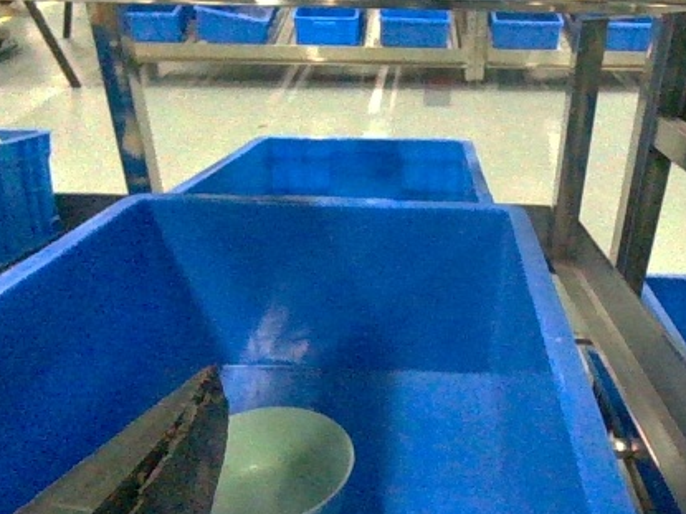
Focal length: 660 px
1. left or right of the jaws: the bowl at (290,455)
Left
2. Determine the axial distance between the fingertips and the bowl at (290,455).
271mm
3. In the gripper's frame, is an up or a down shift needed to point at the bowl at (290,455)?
Down
